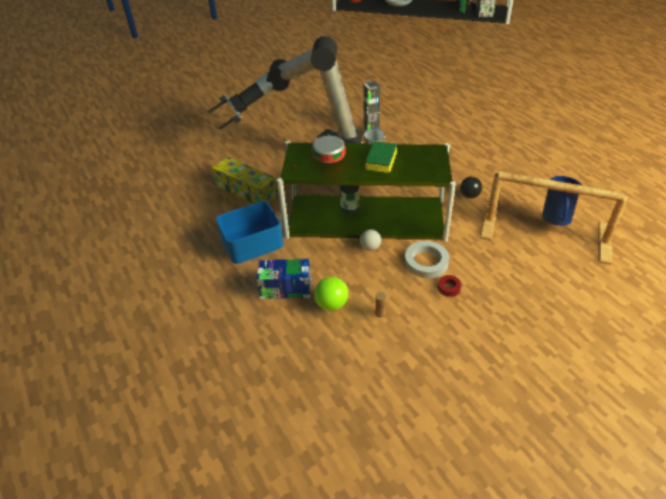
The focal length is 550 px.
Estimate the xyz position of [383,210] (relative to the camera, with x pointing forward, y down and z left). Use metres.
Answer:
(1.581, -0.113, -0.145)

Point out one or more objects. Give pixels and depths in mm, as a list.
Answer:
- box (284, 278): 1331 mm

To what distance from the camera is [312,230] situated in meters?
1.533

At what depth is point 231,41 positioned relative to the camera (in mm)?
2448

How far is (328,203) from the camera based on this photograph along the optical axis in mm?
1613

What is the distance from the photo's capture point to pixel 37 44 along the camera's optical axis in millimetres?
2474

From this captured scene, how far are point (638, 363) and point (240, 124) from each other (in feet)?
4.731

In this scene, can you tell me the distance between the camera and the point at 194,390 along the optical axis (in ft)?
3.976

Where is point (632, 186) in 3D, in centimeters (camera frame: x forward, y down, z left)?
(163.8, -19.3, -92.1)

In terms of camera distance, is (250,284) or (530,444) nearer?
(530,444)

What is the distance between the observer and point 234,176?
5.333 ft

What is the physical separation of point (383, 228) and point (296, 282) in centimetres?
32.3

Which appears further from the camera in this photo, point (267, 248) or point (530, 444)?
point (267, 248)

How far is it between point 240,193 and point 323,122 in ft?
1.562

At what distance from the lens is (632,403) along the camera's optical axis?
1137mm

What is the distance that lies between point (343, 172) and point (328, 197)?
23.0cm

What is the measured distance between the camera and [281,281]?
52.62 inches
